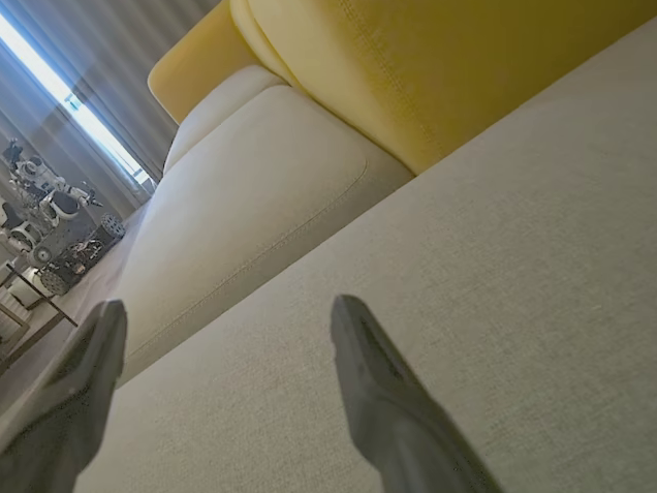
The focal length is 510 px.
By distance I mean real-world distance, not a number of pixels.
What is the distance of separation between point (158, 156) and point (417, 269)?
3728 millimetres

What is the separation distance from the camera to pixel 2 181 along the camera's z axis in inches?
140.12

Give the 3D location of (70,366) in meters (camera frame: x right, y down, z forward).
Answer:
(-0.044, 0.021, 0.080)

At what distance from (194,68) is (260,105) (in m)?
1.586

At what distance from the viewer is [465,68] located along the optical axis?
0.581 meters

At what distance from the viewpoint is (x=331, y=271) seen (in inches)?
16.66

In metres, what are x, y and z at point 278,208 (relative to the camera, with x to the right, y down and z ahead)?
(-0.070, -0.053, 0.707)

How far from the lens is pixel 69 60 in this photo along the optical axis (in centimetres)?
340.1

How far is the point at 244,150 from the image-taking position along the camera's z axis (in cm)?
108.4

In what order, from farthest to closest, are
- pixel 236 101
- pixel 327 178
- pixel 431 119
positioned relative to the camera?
pixel 236 101, pixel 327 178, pixel 431 119

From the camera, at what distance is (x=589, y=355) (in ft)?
0.777

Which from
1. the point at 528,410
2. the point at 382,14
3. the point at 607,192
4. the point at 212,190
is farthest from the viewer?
the point at 212,190

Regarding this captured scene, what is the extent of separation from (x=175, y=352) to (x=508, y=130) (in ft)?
1.195

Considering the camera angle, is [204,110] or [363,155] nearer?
[363,155]

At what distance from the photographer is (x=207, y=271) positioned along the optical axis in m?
0.704

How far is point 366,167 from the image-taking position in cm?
70.5

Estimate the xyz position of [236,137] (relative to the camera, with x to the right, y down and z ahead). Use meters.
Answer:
(-0.226, -0.266, 1.240)

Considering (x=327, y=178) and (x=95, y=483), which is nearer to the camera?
(x=95, y=483)

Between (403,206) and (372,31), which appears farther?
(372,31)

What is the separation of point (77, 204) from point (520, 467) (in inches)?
142.18

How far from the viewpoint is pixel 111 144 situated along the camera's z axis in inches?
143.71

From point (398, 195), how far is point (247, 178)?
466 mm

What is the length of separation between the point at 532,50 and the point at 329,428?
0.474 metres
